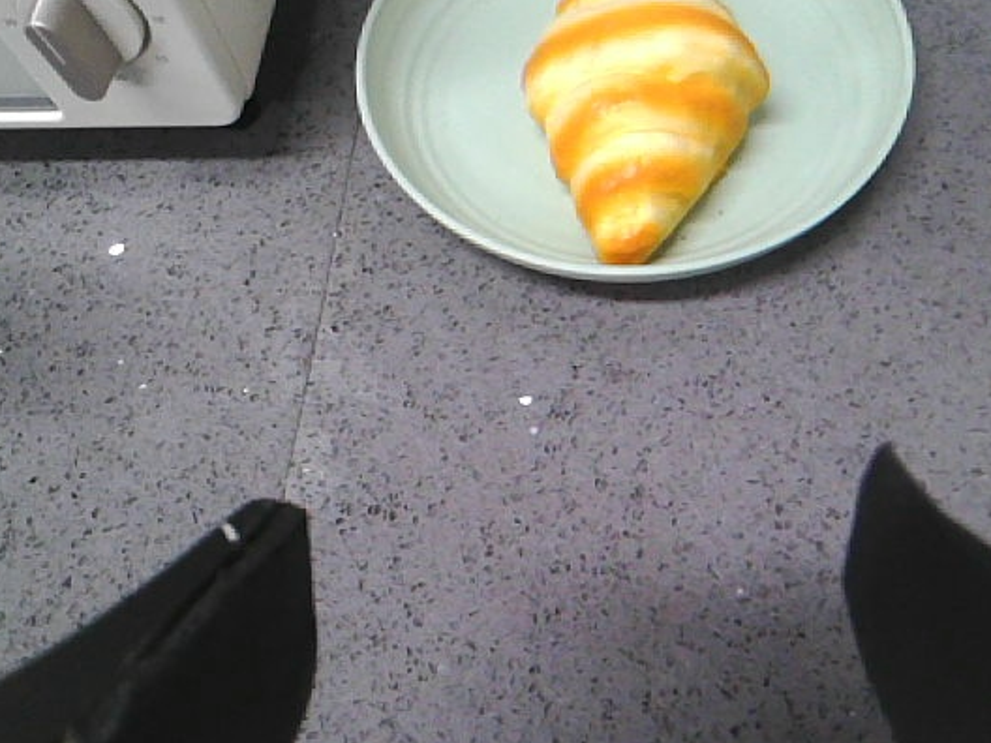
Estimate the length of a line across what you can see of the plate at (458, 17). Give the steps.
Actual size ≈ 19.2 cm
Edges: (357, 79), (913, 79)
Size in the image = 913 - 357 = 556 px
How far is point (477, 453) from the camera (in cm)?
28.6
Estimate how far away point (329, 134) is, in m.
0.36
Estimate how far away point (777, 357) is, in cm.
29.6
